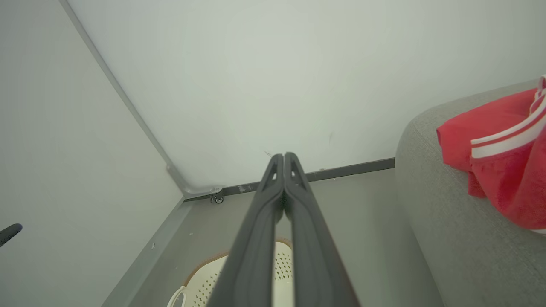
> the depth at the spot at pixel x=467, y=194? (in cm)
Around 25.3 cm.
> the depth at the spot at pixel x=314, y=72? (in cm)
Around 67.4 cm.
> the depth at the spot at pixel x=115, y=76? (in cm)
Around 83.9 cm.
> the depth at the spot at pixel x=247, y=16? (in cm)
Around 62.8 cm.
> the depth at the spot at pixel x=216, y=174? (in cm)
Around 101.6 cm.
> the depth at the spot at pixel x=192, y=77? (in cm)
Around 77.4 cm.
